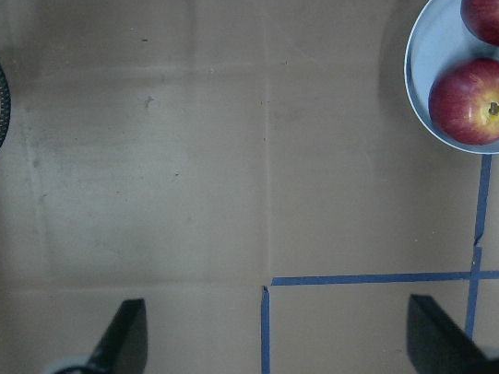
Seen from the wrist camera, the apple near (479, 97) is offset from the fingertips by 19 centimeters right.
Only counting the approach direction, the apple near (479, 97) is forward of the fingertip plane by 22 centimeters.
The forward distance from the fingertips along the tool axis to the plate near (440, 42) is 28 centimeters.
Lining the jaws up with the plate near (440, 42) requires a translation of 18 centimeters right and 14 centimeters up.
